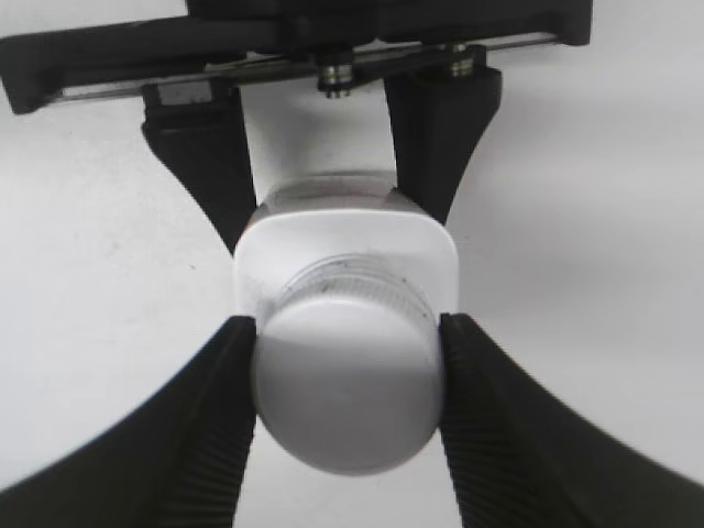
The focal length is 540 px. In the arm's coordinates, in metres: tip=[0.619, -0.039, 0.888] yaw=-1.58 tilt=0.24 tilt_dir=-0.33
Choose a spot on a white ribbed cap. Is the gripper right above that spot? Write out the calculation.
White ribbed cap: pixel (347, 380)
Spot straight below the gripper: (349, 357)
Gap right in the picture ≈ -0.003 m
Gap up in the picture ≈ 0.007 m (measured parallel to the ground, though from here the point appears below the landing spot)
Picture right, in the arm's axes = (cos(yaw), sin(yaw)) = (cos(-1.58), sin(-1.58)) = (-0.009, -1.000)
Picture up, in the arm's axes = (-sin(yaw), cos(yaw)) = (1.000, -0.009)
Move = gap right · picture right + gap up · picture up = -0.003 · (-0.009, -1.000) + 0.007 · (1.000, -0.009) = (0.007, 0.003) m
Goal = tip + move = (0.619, -0.039) + (0.007, 0.003) = (0.626, -0.036) m
Length of the move = √(0.007² + 0.003²) = 0.008 m
Lined up (within 0.02 m)? 0.008 < 0.02, so yes
